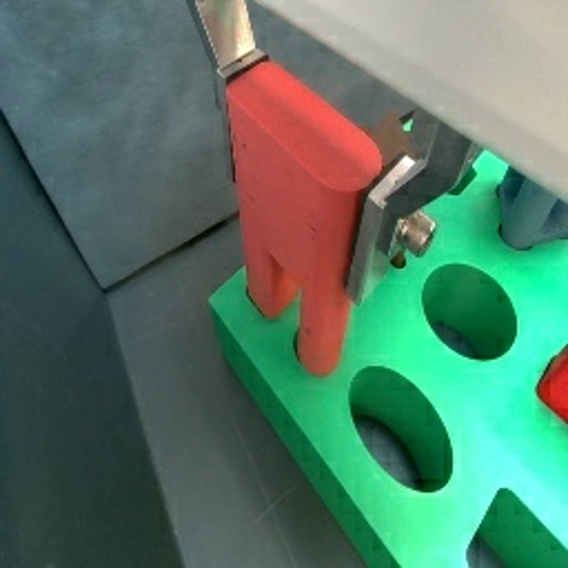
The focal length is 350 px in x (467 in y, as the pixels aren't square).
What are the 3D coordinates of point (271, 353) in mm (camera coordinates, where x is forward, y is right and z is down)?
(195, -3, 28)

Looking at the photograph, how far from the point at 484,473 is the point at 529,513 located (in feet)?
0.07

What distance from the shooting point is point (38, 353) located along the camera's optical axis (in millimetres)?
173

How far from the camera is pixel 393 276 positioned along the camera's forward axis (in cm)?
21.7

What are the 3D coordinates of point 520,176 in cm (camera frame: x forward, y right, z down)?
(22.7, 16.0, -5.4)

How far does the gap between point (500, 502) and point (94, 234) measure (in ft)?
0.98

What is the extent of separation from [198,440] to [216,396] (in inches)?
0.98

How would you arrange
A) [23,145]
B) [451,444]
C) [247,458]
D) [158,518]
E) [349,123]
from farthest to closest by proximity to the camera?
[23,145] → [247,458] → [158,518] → [451,444] → [349,123]

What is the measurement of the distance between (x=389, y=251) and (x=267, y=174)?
0.05m

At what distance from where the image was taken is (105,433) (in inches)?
7.54

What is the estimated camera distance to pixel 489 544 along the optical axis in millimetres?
187

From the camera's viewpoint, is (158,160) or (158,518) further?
(158,160)

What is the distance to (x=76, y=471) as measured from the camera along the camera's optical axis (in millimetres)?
156

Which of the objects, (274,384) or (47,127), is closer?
(274,384)

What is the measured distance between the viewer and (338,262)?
13.1 centimetres

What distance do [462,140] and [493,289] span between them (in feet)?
0.52

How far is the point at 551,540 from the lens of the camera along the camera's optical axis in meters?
0.15

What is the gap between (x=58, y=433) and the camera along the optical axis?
6.21 inches

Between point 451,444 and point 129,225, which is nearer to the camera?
point 451,444

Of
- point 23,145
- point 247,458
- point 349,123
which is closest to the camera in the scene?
point 349,123

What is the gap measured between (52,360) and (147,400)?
72 millimetres

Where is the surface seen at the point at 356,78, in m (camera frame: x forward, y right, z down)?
(0.351, 0.080, -0.158)

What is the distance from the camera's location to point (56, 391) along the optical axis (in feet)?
0.56
